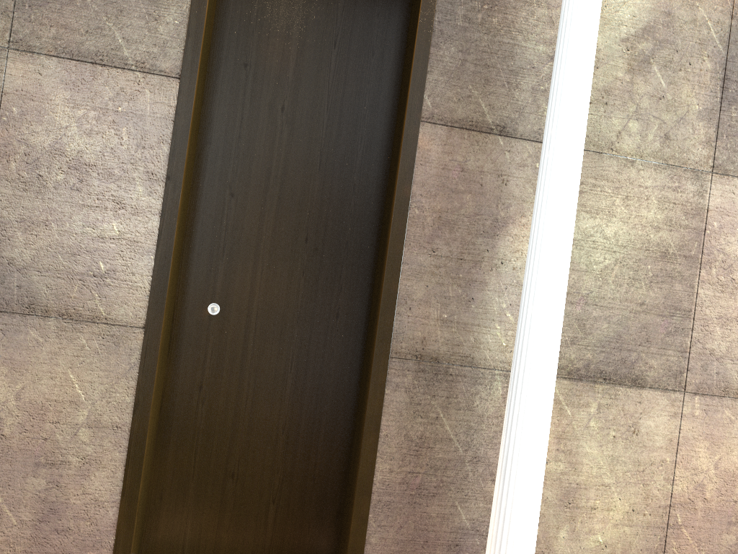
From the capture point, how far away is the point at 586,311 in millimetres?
2817

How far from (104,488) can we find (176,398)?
453 millimetres

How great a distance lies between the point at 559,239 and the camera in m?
2.47

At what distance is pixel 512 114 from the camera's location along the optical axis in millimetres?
2758

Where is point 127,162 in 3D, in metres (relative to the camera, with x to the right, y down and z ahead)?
(-0.95, -0.45, 2.52)

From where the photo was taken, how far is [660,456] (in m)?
2.87

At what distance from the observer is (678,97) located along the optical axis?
2877 millimetres

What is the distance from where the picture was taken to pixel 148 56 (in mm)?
2529

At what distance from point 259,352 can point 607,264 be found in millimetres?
1590

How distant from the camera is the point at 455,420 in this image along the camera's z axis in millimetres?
2728

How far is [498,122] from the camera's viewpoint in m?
2.75

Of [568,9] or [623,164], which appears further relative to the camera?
[623,164]

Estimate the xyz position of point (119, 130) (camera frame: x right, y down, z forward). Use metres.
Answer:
(-0.98, -0.58, 2.51)

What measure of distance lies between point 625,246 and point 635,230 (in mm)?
84

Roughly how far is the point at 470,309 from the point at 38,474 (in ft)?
6.06

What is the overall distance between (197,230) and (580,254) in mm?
1684

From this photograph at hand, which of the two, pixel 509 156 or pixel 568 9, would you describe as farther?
pixel 509 156

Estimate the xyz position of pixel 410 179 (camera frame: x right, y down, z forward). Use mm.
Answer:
(174, -411, 2688)

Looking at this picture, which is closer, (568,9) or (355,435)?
(568,9)

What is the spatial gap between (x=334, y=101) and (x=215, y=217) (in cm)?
74

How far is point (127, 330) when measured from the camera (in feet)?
8.28
